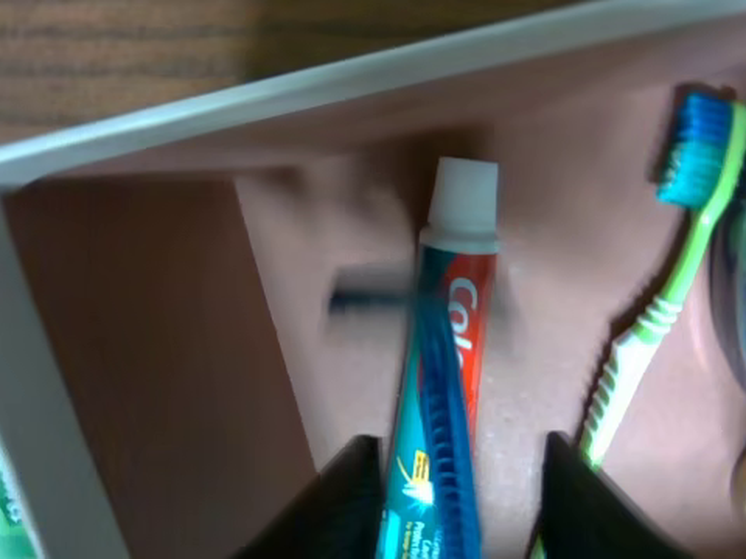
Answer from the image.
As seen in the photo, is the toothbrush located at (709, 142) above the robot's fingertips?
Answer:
yes
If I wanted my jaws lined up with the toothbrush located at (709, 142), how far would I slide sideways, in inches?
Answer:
right: 3
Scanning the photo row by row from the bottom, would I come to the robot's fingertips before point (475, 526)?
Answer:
no
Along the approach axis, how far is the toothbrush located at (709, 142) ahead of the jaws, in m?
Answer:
0.07
